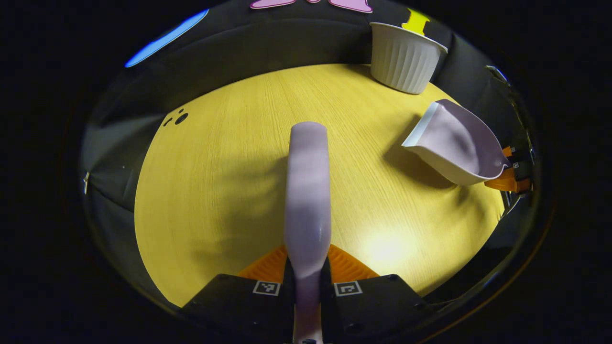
nearer of the pale lilac broom @ (x=308, y=191) and the desktop @ (x=215, y=191)	the pale lilac broom
depth at the surface at (x=265, y=182)	198 millimetres
closer one (the surface at (x=352, y=283), the surface at (x=262, y=171))	the surface at (x=352, y=283)
depth reading for the surface at (x=233, y=76)	343 millimetres
depth of the surface at (x=384, y=258)	139 millimetres
